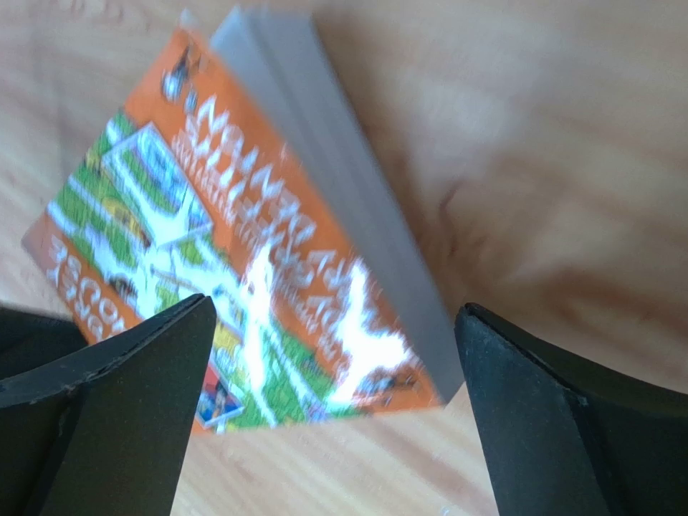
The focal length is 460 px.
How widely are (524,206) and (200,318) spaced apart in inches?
3.92

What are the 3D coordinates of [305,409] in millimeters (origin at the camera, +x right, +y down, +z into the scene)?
(-14, 56, 170)

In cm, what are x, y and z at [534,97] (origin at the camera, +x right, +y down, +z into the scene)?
(5.0, -4.2, 12.1)

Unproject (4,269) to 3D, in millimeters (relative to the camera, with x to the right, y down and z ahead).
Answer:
(-276, 9, 368)

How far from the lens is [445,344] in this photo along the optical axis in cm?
15.3

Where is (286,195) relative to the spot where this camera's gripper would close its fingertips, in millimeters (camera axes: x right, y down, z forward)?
(-15, -36, -9)

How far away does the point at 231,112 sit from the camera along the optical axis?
14.0cm

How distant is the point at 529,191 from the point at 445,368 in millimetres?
62

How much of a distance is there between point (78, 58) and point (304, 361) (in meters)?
0.191

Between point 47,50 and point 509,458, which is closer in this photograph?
point 509,458

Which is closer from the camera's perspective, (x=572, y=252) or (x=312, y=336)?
(x=572, y=252)

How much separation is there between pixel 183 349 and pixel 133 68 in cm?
14.7

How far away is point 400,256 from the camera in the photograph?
0.493 ft

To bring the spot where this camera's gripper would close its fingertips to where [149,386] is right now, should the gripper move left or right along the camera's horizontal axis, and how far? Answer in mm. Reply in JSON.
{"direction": "left", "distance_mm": 40}

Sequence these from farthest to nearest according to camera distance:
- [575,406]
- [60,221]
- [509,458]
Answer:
1. [60,221]
2. [509,458]
3. [575,406]

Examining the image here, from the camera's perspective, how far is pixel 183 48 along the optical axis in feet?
0.464

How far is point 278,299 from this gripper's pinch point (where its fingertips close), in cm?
2.0

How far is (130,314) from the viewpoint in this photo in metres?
0.208

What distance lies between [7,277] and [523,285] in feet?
1.318

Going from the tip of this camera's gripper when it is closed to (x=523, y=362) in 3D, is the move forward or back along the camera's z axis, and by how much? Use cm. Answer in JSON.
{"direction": "back", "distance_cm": 5.2}

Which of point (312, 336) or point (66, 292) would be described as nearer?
point (312, 336)

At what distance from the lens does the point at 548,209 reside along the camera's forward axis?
0.421 feet

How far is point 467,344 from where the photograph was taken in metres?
0.139

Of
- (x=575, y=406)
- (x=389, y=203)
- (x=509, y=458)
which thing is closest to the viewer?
(x=575, y=406)

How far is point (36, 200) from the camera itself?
29.8cm

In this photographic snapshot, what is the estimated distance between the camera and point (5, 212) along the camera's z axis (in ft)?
1.088

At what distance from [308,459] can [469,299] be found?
0.413 ft
